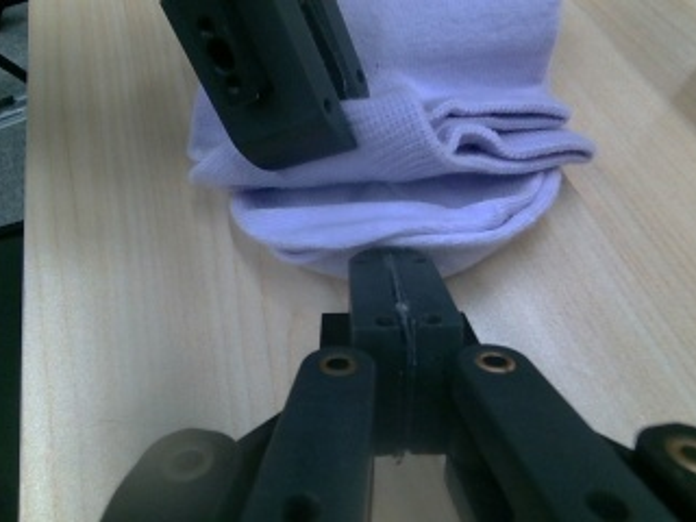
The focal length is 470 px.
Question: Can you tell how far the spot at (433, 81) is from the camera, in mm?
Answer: 128 mm

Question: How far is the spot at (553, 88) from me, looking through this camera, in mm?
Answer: 143 mm

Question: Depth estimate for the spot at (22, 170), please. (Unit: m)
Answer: 0.988 m

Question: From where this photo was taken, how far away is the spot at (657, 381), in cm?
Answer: 10.1 cm

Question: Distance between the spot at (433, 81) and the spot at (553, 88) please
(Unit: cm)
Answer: 4.2 cm

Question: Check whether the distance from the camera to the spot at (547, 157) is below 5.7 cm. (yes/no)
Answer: no

